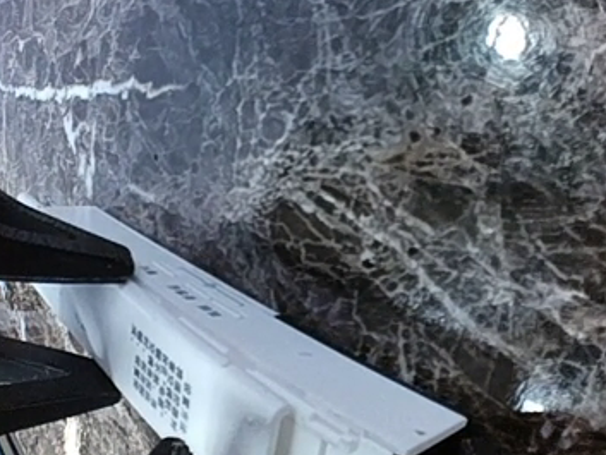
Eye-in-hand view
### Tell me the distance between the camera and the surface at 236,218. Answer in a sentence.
Seen from the camera, the surface at 236,218 lies at a depth of 14 cm.

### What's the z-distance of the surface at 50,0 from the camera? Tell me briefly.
The depth of the surface at 50,0 is 25 cm.

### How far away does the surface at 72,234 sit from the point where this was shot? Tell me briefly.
The surface at 72,234 sits 13 cm from the camera.

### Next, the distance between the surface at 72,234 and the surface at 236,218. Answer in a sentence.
The real-world distance between the surface at 72,234 and the surface at 236,218 is approximately 4 cm.

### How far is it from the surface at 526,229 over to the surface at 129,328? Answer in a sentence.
The segment joining the surface at 526,229 and the surface at 129,328 has a length of 9 cm.

